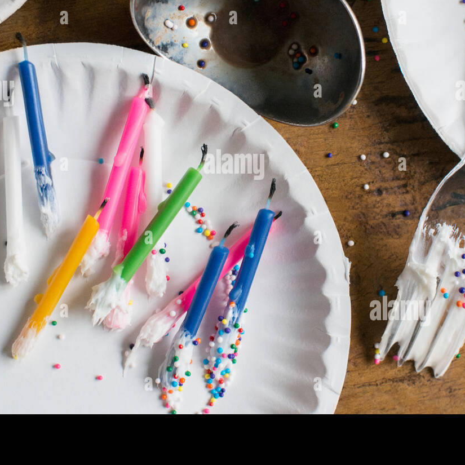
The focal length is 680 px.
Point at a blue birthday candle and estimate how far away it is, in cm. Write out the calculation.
Position in the image: (39, 144)
Edge pixels: (18, 32), (52, 233)
Size in pixels = √((52 - 18)² + (233 - 32)²) = 204 px
Actual size ≈ 6.3 cm
Distance = focal length × actual size / size in pixels = 680 × 6.3 / 204 = 21.0 cm
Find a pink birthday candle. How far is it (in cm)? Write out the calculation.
Position in the image: (118, 175)
Edge pixels: (87, 273), (146, 75)
Size in pixels = √((146 - 87)² + (273 - 75)²) = 207 px
Actual size ≈ 6.4 cm
Distance = focal length × actual size / size in pixels = 680 × 6.4 / 207 = 21.0 cm
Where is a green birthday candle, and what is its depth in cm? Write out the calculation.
Position in the image: (138, 254)
Edge pixels: (97, 323), (207, 147)
Size in pixels = √((207 - 97)² + (323 - 147)²) = 208 px
Actual size ≈ 6.3 cm
Distance = focal length × actual size / size in pixels = 680 × 6.3 / 208 = 20.6 cm
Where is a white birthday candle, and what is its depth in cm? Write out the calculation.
Position in the image: (14, 203)
Edge pixels: (11, 115), (16, 286)
Size in pixels = √((16 - 11)² + (286 - 115)²) = 171 px
Actual size ≈ 5.3 cm
Distance = focal length × actual size / size in pixels = 680 × 5.3 / 171 = 21.1 cm
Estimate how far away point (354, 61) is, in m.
0.21
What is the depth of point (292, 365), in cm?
22.2
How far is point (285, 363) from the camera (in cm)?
22.2
